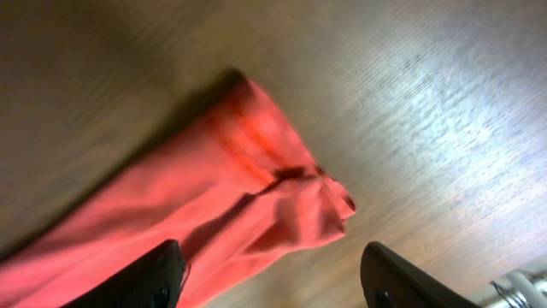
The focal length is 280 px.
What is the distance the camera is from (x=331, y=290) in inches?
11.18

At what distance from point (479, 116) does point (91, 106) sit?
260mm

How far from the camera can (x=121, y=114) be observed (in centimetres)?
17.3

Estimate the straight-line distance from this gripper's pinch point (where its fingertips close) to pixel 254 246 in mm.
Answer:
149

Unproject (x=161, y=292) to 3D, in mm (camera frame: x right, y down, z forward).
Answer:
(-33, 42, 83)

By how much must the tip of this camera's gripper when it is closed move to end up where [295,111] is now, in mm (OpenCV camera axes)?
(16, -62, 87)

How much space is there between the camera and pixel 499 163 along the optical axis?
0.715 ft

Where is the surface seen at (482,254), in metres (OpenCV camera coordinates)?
(0.212, 0.102, 0.275)

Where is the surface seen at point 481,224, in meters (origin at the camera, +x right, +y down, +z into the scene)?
(0.193, 0.066, 0.252)

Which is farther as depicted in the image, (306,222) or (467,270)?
(467,270)

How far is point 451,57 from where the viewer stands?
172 mm

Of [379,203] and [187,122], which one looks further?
[379,203]

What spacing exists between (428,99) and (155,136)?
0.183 metres

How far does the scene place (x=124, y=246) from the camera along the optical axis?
223mm

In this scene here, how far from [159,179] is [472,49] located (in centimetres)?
22.3

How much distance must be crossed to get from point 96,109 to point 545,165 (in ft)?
1.103

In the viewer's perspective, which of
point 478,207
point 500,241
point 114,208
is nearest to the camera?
point 114,208

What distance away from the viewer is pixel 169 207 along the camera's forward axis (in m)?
0.208

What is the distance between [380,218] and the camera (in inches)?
9.35

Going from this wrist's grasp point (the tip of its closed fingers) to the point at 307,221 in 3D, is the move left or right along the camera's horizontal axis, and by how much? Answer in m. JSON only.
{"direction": "right", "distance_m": 0.030}

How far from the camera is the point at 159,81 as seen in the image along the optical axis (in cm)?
16.5

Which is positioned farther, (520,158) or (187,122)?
(520,158)

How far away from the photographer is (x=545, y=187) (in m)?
0.235

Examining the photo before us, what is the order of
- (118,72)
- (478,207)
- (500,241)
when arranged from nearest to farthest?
(118,72), (478,207), (500,241)

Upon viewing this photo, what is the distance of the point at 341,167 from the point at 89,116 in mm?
173

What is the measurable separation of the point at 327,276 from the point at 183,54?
0.237 metres

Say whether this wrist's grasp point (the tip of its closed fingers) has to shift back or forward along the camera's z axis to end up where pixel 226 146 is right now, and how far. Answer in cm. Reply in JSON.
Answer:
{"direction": "forward", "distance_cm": 9.3}
